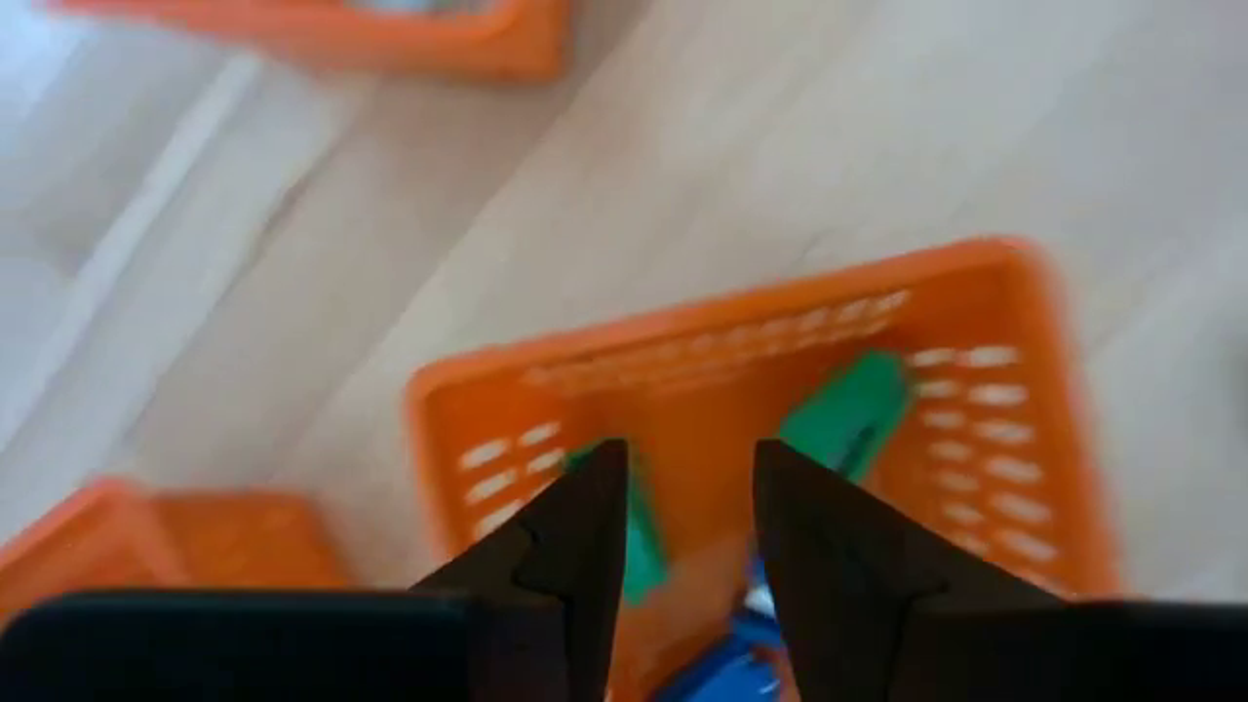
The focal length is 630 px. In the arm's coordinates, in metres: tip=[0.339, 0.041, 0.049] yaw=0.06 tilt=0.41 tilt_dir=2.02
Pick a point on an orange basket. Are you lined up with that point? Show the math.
Orange basket: at (683, 379)
Spot straight below the gripper: (704, 436)
Error right in the picture ~ -0.005 m
Error up in the picture ~ 0.014 m
Picture right, in the arm's axes = (cos(yaw), sin(yaw)) = (cos(0.06), sin(0.06)) = (0.998, 0.060)
Picture up, in the arm's axes = (-sin(yaw), cos(yaw)) = (-0.060, 0.998)
Move = error right * picture right + error up * picture up = -0.005 * (0.998, 0.060) + 0.014 * (-0.060, 0.998) = (-0.006, 0.014) m
Target = tip + move = (0.339, 0.041) + (-0.006, 0.014) = (0.333, 0.055) m
Length of the move = sqrt((-0.006)**2 + 0.014**2) = 0.015 m
Lined up (within 0.02 m)? 0.015 < 0.02, so yes
